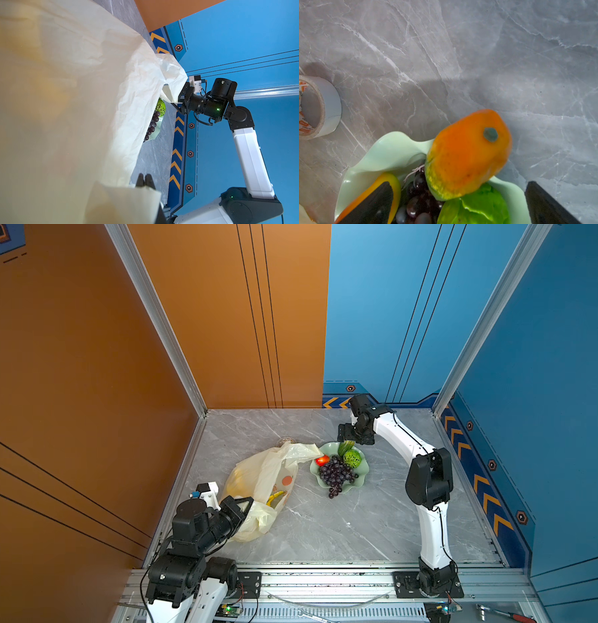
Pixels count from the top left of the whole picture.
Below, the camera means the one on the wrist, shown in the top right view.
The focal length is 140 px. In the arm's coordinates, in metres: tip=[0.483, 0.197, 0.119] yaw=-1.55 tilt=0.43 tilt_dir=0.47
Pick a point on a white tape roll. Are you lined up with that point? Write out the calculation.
White tape roll: pixel (309, 106)
Going straight down, the gripper lands at: (473, 141)
Error right in the image: about -0.280 m
Error up in the image: about 0.044 m
Image right, in the arm's axes = (cos(yaw), sin(yaw)) = (cos(-1.55), sin(-1.55)) = (0.021, -1.000)
Image up, in the arm's axes = (-sin(yaw), cos(yaw)) = (1.000, 0.021)
Move = error right * image right + error up * image up = -0.280 * (0.021, -1.000) + 0.044 * (1.000, 0.021) = (0.038, 0.281) m
Goal = tip + move = (0.483, 0.197) + (0.038, 0.281) = (0.521, 0.478) m
Distance to move = sqrt(0.038^2 + 0.281^2) = 0.284 m
Lined up (within 0.02 m)? 0.284 >= 0.02, so no
